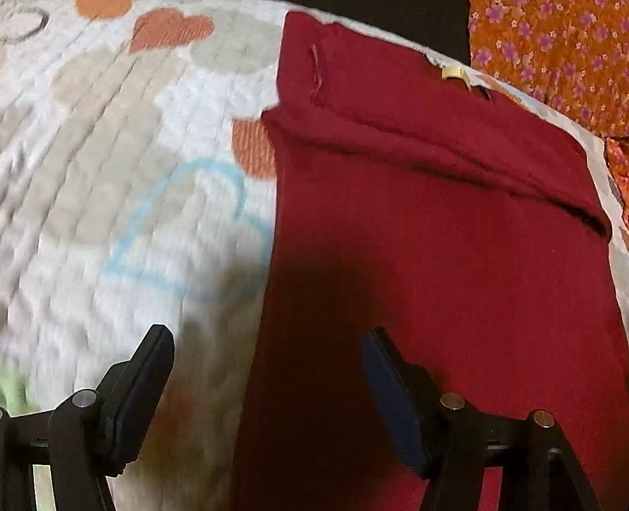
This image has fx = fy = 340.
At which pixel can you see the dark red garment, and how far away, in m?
(431,266), 0.193 metres
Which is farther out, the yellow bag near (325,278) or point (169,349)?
I don't see the yellow bag anywhere in the frame.
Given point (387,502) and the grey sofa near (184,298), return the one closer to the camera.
I can't see the grey sofa here.
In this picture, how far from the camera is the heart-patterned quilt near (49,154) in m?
About 0.161 metres from the camera.
